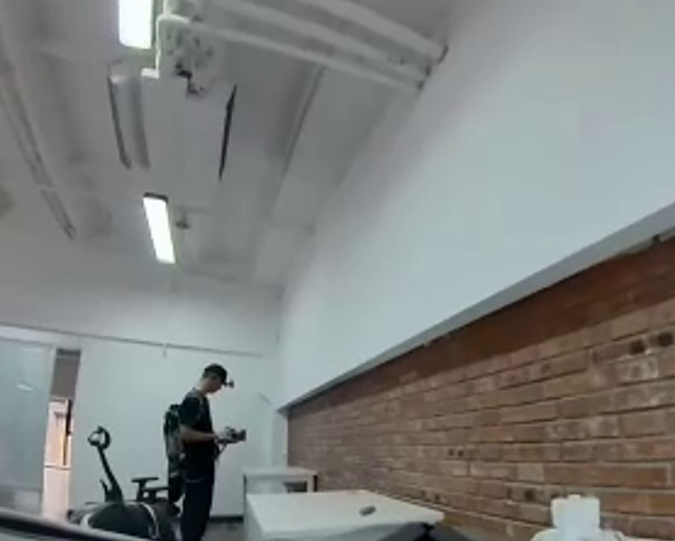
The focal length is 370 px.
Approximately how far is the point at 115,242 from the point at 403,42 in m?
4.743

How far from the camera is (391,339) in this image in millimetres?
1551

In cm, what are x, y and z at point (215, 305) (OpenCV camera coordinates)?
(-162.4, 43.4, 495.9)

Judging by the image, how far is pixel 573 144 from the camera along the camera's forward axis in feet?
2.523

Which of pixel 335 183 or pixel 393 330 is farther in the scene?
pixel 335 183

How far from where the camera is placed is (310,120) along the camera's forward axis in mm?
2660

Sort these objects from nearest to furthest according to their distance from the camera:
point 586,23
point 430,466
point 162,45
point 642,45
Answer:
1. point 642,45
2. point 586,23
3. point 430,466
4. point 162,45

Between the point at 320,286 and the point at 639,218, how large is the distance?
261.0cm

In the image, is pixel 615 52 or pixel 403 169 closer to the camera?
pixel 615 52

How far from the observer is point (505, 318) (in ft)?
3.502

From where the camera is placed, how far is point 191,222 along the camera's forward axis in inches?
146.82

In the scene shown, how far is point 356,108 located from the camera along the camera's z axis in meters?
2.530

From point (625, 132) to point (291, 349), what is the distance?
143.65 inches

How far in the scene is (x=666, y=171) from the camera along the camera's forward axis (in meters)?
0.517

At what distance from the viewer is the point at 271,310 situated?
5.082 m

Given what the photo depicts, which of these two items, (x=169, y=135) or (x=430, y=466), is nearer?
(x=430, y=466)

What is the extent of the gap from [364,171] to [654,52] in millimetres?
2000

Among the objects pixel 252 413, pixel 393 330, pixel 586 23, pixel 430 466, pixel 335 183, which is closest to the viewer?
pixel 586 23

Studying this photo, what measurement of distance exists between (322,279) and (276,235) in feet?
4.344

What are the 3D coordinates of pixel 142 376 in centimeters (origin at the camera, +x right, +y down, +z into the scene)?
(-246.9, 121.2, 439.3)

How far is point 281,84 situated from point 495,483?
259.1 centimetres

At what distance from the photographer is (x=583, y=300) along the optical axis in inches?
31.05

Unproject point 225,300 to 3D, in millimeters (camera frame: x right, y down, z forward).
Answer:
(-1507, 378, 5020)
